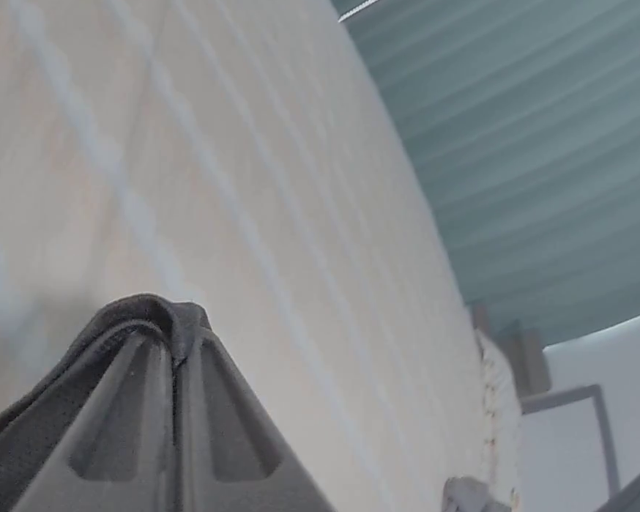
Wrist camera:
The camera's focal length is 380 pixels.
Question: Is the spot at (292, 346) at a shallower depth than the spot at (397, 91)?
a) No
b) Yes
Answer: b

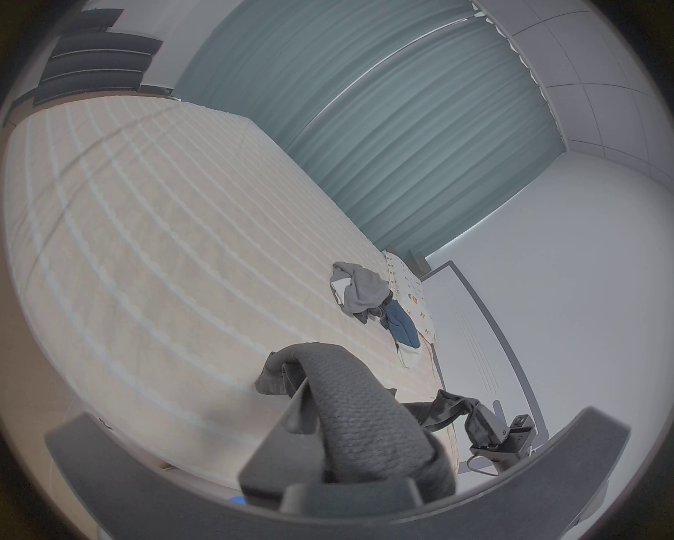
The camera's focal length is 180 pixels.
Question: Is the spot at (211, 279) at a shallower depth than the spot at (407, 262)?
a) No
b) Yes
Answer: b

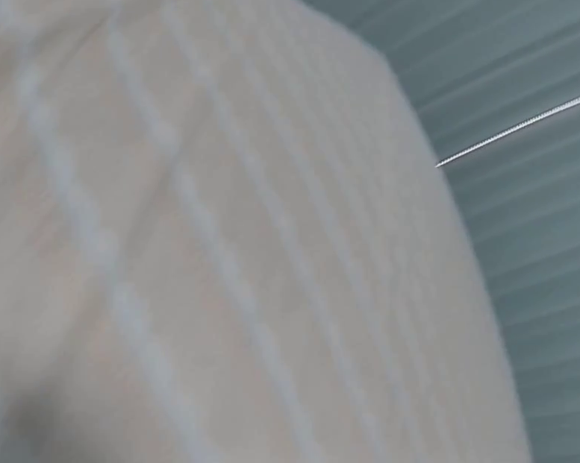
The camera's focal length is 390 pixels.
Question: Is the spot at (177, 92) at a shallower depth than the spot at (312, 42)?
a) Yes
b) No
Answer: a

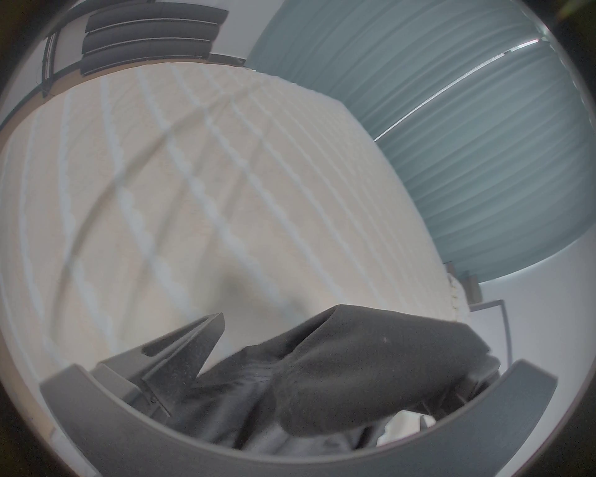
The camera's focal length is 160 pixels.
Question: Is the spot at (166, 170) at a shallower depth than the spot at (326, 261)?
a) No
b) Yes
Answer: b

